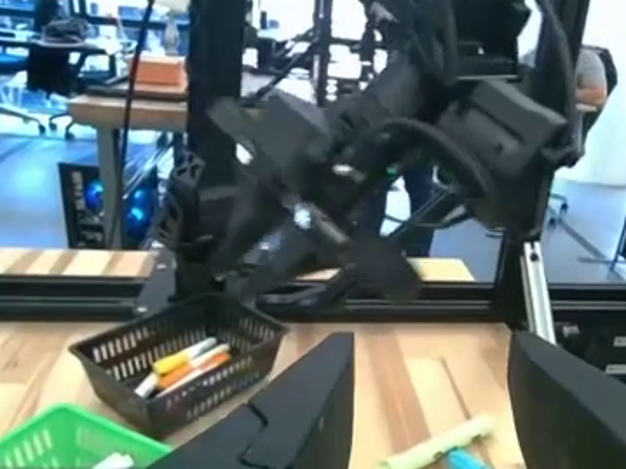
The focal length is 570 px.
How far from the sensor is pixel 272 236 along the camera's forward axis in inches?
14.53

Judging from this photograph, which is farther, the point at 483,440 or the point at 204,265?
the point at 204,265

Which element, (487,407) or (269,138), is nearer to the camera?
(269,138)

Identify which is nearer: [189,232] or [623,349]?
[189,232]

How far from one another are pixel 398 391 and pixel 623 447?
49.0 centimetres

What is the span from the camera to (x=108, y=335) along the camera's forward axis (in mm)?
518

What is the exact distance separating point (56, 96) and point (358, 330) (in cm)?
429.4

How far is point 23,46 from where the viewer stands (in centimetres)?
416.8

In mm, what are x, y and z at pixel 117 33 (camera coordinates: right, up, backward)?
(-1374, 1427, -4295)

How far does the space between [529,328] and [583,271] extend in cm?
250.6

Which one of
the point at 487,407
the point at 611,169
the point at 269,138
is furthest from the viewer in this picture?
the point at 611,169

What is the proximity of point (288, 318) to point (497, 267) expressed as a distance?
25.2 centimetres

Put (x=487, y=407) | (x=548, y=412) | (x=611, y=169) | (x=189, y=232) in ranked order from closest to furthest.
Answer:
(x=548, y=412)
(x=487, y=407)
(x=189, y=232)
(x=611, y=169)

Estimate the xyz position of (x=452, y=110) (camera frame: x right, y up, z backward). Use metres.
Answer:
(0.084, 0.074, -0.336)

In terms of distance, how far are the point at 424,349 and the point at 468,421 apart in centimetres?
11.8

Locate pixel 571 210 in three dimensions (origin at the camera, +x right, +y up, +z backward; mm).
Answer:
(1789, 173, -3739)

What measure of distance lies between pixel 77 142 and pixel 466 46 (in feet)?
15.62

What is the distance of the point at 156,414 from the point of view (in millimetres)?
449

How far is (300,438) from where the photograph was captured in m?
0.06

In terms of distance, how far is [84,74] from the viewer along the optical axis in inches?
168.20

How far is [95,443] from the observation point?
1.294ft

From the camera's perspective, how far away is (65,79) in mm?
4284

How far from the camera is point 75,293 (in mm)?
677
